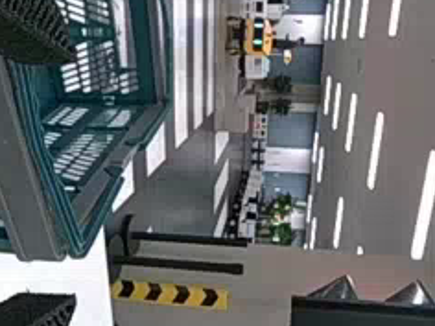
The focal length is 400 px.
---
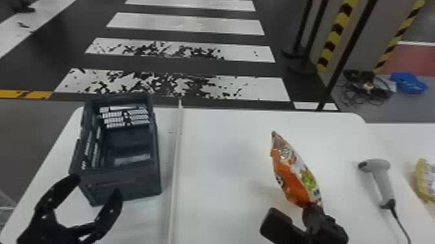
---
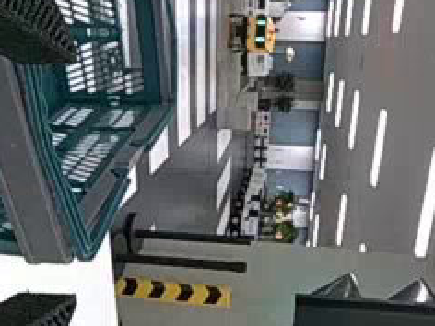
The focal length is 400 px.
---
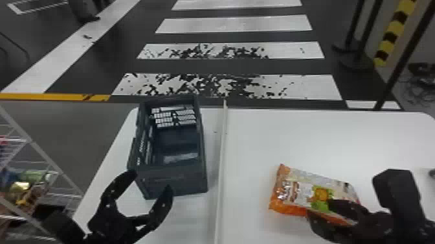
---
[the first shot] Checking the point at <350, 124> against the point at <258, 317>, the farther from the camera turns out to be the point at <350, 124>.
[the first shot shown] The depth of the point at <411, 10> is 5.1 meters.
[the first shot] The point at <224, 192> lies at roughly 8.5 meters from the camera.
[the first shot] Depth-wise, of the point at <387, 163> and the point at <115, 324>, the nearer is the point at <115, 324>.
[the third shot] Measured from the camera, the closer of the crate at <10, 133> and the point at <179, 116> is the crate at <10, 133>.
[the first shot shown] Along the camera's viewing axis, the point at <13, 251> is 0.3 meters out.
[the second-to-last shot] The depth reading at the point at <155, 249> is 3.2 meters.
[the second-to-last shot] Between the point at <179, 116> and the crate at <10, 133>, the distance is 4.0 meters.
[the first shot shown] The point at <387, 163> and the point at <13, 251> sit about 6.0 meters from each other.
